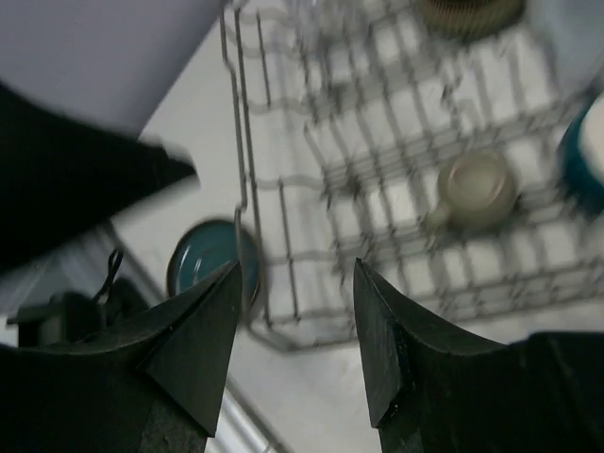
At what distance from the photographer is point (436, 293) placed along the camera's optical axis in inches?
13.18

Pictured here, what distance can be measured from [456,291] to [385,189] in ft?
0.400

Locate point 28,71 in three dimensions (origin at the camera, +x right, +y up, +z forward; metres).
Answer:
(-0.361, 0.197, 0.471)

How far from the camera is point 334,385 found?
0.359 m

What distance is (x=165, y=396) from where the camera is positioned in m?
0.073

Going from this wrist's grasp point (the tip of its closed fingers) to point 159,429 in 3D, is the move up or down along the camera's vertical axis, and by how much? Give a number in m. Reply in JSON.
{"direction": "down", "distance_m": 0.023}

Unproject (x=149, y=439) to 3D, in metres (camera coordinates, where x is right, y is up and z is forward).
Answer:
(-0.031, -0.042, 0.072)

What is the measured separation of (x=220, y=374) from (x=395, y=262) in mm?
268

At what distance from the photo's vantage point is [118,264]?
1.723ft

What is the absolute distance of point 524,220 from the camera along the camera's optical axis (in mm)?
319

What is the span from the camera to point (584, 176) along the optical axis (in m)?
0.263

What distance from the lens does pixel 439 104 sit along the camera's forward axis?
0.382 m

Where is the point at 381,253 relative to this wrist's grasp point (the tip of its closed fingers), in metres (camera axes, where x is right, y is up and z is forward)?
(0.076, -0.010, 0.216)

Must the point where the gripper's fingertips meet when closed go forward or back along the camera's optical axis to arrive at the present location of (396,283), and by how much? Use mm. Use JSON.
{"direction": "forward", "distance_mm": 204}

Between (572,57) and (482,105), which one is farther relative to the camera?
(482,105)

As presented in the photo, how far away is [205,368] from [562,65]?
387 millimetres

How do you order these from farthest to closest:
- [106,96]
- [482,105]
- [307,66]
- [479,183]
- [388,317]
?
[106,96] → [307,66] → [482,105] → [479,183] → [388,317]

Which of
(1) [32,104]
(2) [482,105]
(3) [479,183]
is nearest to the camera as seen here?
(1) [32,104]

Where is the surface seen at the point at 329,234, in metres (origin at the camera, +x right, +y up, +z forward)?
(0.022, -0.011, 0.401)

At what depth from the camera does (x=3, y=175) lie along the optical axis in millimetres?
125

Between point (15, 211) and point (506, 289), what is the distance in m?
0.333

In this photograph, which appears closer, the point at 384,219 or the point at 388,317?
the point at 388,317

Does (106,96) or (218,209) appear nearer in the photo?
(218,209)

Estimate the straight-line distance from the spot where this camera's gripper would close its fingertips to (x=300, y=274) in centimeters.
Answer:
25.8

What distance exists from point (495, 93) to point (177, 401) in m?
0.388

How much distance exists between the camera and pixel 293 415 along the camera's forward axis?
1.212 ft

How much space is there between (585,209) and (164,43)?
1.942 feet
